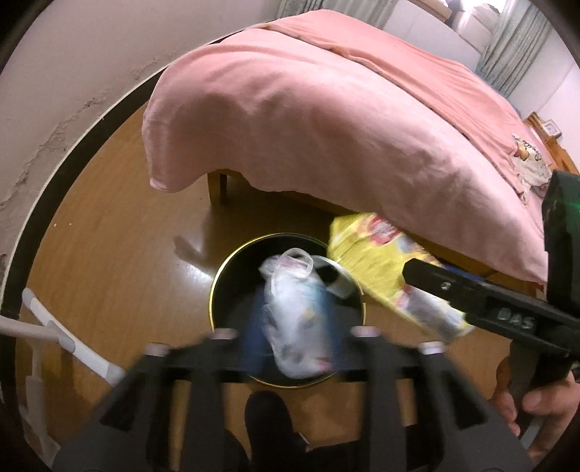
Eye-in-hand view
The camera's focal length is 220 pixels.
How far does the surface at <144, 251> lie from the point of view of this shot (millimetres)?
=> 500 millimetres
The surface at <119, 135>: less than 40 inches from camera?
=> yes
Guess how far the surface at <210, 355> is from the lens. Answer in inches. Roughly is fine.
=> 3 inches
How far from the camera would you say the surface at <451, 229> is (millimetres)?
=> 358 millimetres
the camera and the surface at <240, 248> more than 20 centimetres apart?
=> yes
